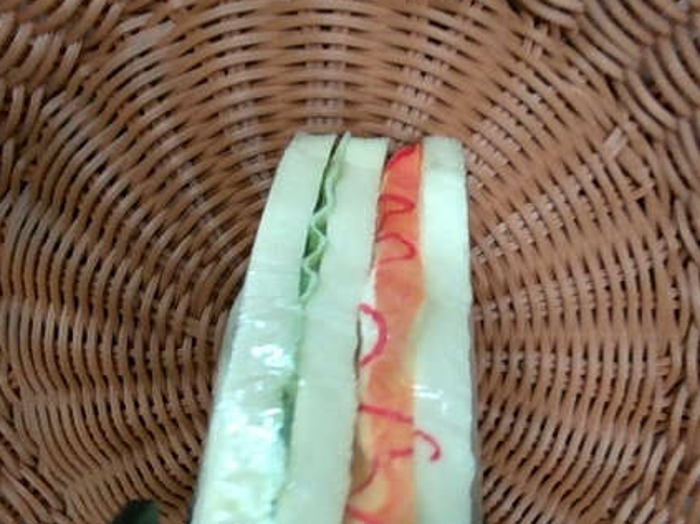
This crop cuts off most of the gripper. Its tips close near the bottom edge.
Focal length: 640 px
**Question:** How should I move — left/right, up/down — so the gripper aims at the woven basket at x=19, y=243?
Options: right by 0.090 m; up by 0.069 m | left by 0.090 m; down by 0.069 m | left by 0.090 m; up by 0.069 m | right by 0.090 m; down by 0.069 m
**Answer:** left by 0.090 m; up by 0.069 m

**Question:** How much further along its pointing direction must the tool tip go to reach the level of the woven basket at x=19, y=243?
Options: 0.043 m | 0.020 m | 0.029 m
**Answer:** 0.043 m

